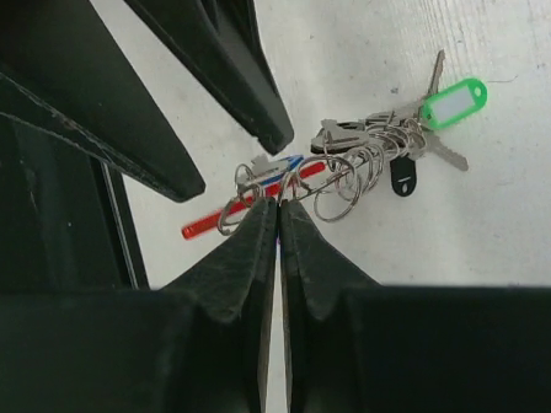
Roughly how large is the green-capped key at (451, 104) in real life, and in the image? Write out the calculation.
True size ≈ 4.6 cm
Edges: (422, 120), (484, 88)
Apparent size = √((484 - 422)² + (120 - 88)²) = 70 px
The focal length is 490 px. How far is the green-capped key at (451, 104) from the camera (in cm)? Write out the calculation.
Depth = focal length · true size / apparent size = 490 · 4.6 / 70 = 32.2 cm
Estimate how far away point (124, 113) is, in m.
0.13
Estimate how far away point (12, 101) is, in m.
0.11
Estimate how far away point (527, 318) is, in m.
0.03
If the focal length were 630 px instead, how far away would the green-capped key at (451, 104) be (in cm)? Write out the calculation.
Depth = focal length · true size / apparent size = 630 · 4.6 / 70 = 41.4 cm
